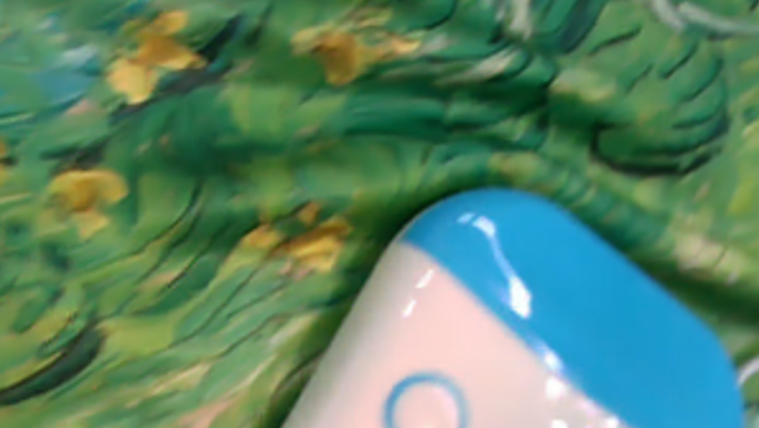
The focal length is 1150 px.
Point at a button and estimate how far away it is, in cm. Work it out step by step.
Pixel: (426, 413)
Edges: (385, 417), (464, 417)
Size in pixels = 464 - 385 = 79 px
Real size ~ 2.5 cm
Distance = focal length * real size / size in pixels = 1150 * 2.5 / 79 = 36.4 cm
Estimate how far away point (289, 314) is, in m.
0.361
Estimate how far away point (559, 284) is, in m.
0.370
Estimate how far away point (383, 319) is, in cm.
35.2
